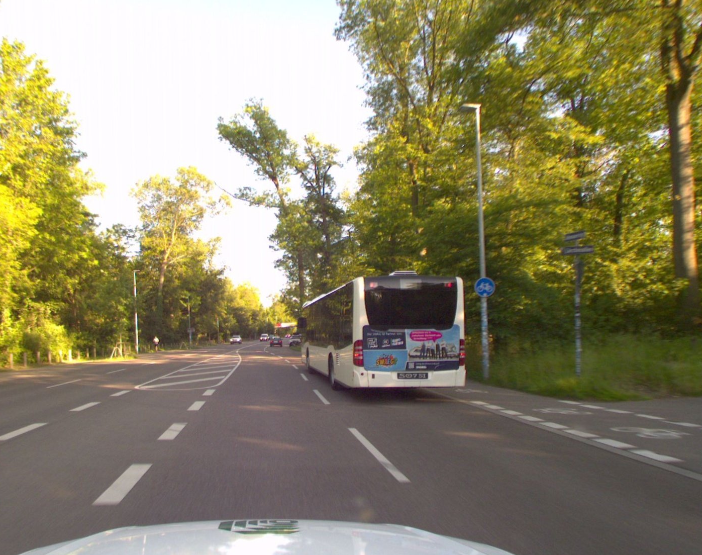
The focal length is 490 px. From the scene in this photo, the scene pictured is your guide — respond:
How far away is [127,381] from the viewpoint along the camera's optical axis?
16.8 metres

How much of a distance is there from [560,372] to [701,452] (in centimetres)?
724

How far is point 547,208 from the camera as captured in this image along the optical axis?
17874mm

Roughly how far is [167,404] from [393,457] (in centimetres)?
684

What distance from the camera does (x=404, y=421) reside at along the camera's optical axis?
915 cm

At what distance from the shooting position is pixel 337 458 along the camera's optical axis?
6.19 meters

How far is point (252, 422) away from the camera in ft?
28.3

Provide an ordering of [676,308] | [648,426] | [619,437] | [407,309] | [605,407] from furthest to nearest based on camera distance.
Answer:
[676,308], [605,407], [407,309], [648,426], [619,437]

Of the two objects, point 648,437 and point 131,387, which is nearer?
point 648,437

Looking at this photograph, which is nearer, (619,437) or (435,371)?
(619,437)

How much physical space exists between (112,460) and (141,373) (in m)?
16.5

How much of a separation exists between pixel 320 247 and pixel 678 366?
1568 inches

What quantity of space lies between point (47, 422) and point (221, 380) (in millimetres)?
9180

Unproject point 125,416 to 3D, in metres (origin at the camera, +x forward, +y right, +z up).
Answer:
(8.98, -4.58, -2.76)

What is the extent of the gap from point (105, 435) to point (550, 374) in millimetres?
11861

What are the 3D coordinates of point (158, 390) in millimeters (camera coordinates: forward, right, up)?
(13785, -5884, -3365)

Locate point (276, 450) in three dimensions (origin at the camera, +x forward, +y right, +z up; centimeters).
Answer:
(651, -105, -238)

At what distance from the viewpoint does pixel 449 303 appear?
10780mm

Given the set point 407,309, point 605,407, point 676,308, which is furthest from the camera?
point 676,308

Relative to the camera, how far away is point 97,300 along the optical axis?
39133 mm

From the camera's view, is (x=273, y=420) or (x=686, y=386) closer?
(x=273, y=420)

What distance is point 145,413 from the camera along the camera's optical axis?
9.39m

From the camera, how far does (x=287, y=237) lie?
50873mm
